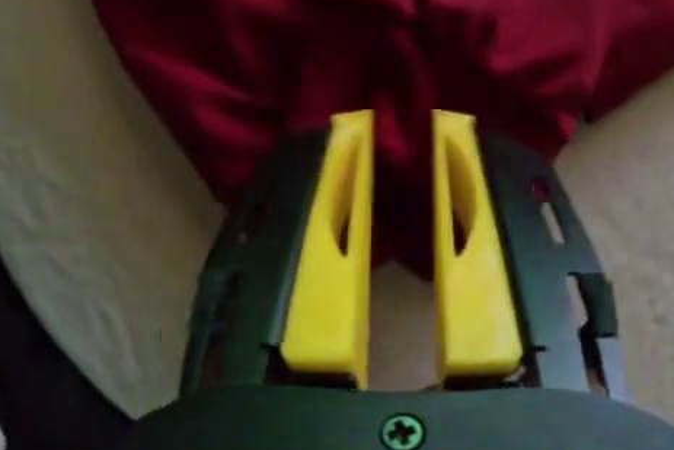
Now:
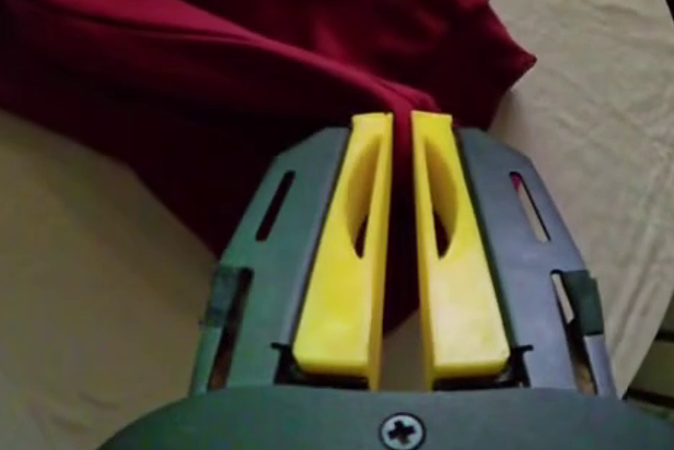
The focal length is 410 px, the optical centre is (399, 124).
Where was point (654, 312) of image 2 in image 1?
out of view
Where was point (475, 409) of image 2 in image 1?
on the gripper
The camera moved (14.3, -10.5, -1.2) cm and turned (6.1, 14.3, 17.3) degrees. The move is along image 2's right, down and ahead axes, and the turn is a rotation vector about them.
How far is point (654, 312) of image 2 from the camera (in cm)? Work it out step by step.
Same point in image 1: out of view, so can't triangulate
Depth by eye ≈ 32.4 cm
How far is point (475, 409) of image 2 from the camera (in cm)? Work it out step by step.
Same point in image 1: it moves with the camera, so can't triangulate
Depth by eye ≈ 4.8 cm
